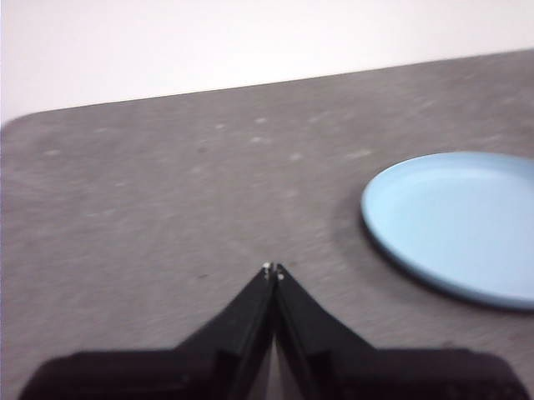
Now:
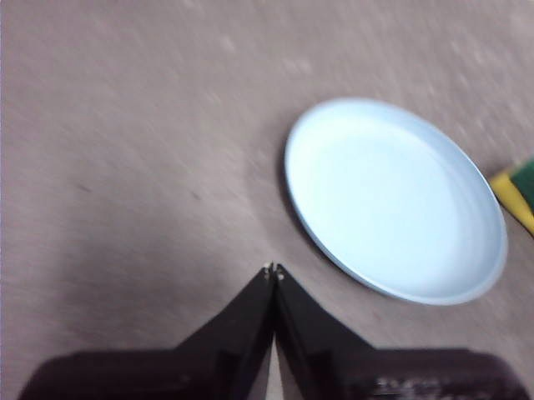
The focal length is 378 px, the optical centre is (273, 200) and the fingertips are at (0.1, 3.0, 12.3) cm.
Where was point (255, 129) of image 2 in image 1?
[333, 205]
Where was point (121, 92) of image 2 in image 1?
[219, 207]
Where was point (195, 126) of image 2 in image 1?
[281, 215]
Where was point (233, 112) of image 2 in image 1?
[310, 198]
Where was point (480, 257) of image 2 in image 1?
out of view
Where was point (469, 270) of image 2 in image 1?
out of view
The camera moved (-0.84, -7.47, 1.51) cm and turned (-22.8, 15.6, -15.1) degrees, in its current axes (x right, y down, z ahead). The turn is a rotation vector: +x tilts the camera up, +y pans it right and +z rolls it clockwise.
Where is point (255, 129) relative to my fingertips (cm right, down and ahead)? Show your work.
Match in image 1: (333, 205)
Lens distortion: small
With the camera's turn undone = (333, 205) rotated by (22.8, -15.6, 15.1) degrees = (247, 51)
Disparity in y = 51 - 129 = -78 px
Pixels from centre = 51 - 200 = -149 px
Depth = (focal length × move down - pixels from centre × move ahead) / disparity = (378 × (-7.47) - (-149) × 1.51) / (-78) = (-2823.66 - (-224.99)) / (-78) = -2598.67 / (-78) = 33.3 cm
Right of the camera = (x - centre x) × depth / focal length = (255 - 273) × 33.3 / 378 = -1.6 cm
Down from the camera = (y - centre y) × depth / focal length = (129 - 200) × 33.3 / 378 = -6.3 cm
From the fingertips = (right, down, depth) - fingertips = (-1.6, -6.3, 33.3) - (0.1, 3.0, 12.3) = (-1.7, -9.3, 21.0) cm
Is that point where the fingertips would close? no
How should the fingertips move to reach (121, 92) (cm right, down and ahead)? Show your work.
Match in image 1: (219, 207)
Lens distortion: small
With the camera's turn undone = (219, 207) rotated by (22.8, -15.6, 15.1) degrees = (119, 11)
Disparity in y = 11 - 92 = -81 px
Pixels from centre = 11 - 200 = -189 px
Depth = (focal length × move down - pixels from centre × move ahead) / disparity = (378 × (-7.47) - (-189) × 1.51) / (-81) = (-2823.66 - (-285.39)) / (-81) = -2538.27 / (-81) = 31.3 cm
Right of the camera = (x - centre x) × depth / focal length = (121 - 273) × 31.3 / 378 = -12.6 cm
Down from the camera = (y - centre y) × depth / focal length = (92 - 200) × 31.3 / 378 = -8.9 cm
From the fingertips = (right, down, depth) - fingertips = (-12.6, -8.9, 31.3) - (0.1, 3.0, 12.3) = (-12.7, -11.9, 19.0) cm
Is that point where the fingertips would close? no
